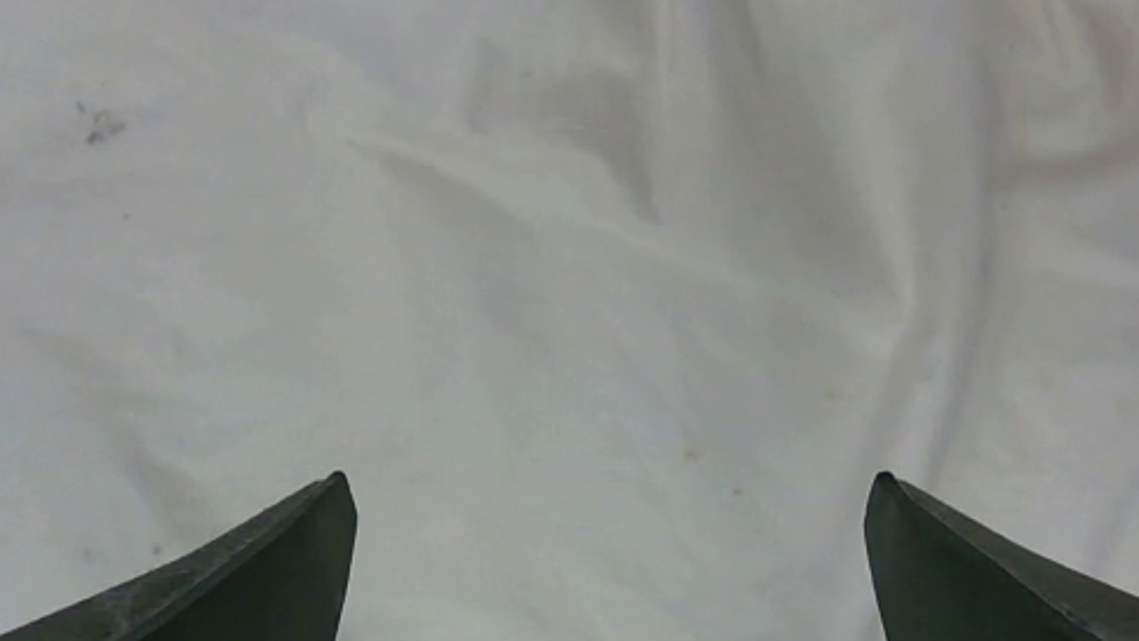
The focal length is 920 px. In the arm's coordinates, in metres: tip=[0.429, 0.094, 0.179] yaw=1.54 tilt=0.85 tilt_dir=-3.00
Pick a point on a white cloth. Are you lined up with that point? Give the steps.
White cloth: at (609, 184)
Where the gripper would land, going straight down: (704, 423)
Error right in the image ≈ -0.032 m
Error up in the image ≈ 0.081 m
Image right, in the arm's axes = (cos(yaw), sin(yaw)) = (cos(1.54), sin(1.54)) = (0.031, 1.000)
Image up, in the arm's axes = (-sin(yaw), cos(yaw)) = (-1.000, 0.031)
Move = error right * image right + error up * image up = -0.032 * (0.031, 1.000) + 0.081 * (-1.000, 0.031) = (-0.082, -0.029) m
Goal = tip + move = (0.429, 0.094) + (-0.082, -0.029) = (0.347, 0.065) m
Length of the move = sqrt((-0.082)^2 + (-0.029)^2) = 0.087 m
Lined up (within 0.02 m)? 0.087 >= 0.02, so no
